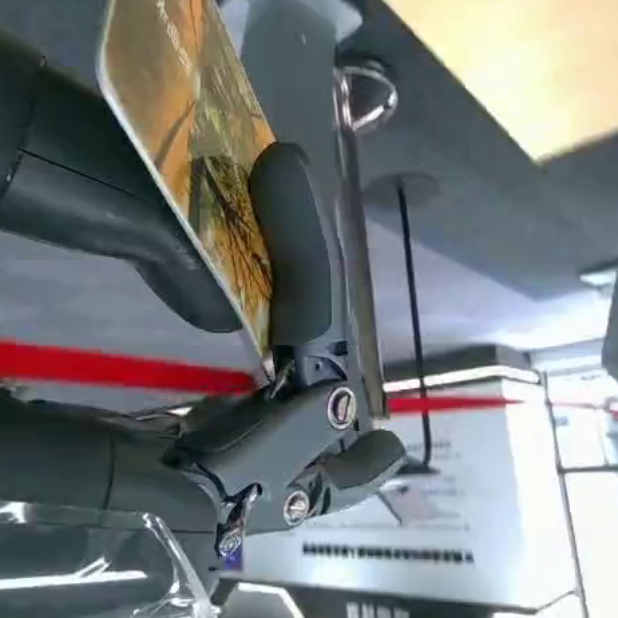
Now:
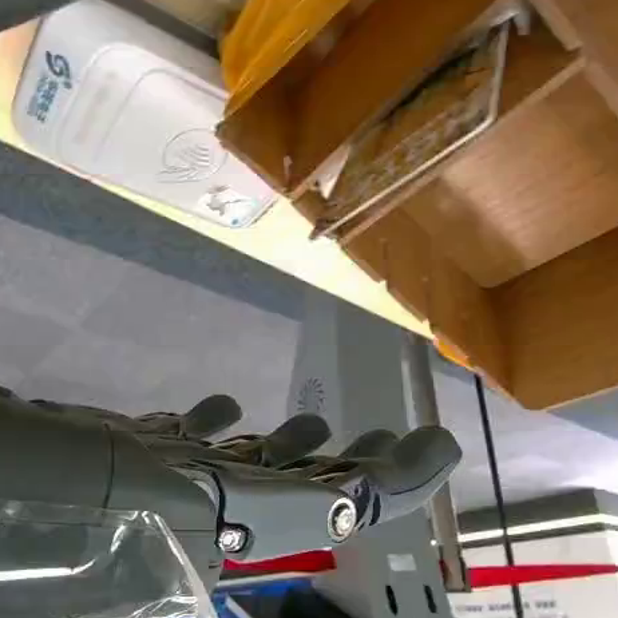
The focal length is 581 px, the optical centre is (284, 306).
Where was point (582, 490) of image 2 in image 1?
[487, 345]
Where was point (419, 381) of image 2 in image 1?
[350, 220]
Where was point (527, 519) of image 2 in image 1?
[437, 371]
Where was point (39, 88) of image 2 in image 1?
out of view
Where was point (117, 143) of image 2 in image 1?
out of view
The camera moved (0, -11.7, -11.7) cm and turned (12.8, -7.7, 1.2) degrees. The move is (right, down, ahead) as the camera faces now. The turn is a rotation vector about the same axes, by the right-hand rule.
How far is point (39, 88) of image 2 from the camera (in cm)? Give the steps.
In image 1: out of view, so can't triangulate
Depth by eye ~ 22.5 cm
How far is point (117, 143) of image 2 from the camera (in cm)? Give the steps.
In image 1: out of view, so can't triangulate
Depth by eye ~ 24.6 cm
